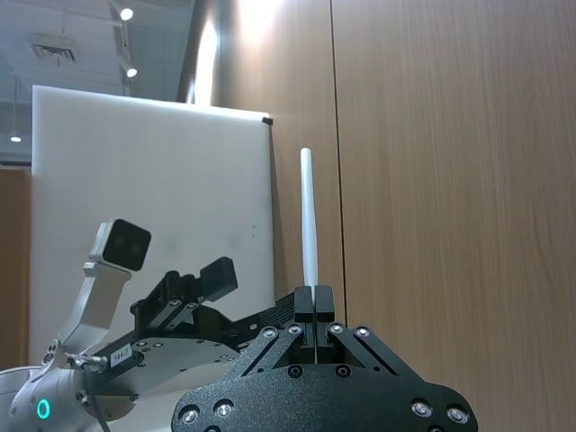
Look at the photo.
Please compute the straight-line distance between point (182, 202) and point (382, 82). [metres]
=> 0.558
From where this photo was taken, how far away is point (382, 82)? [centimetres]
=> 51.0
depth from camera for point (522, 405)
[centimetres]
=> 31.4
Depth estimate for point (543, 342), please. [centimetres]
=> 29.7
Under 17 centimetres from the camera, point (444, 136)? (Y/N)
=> N
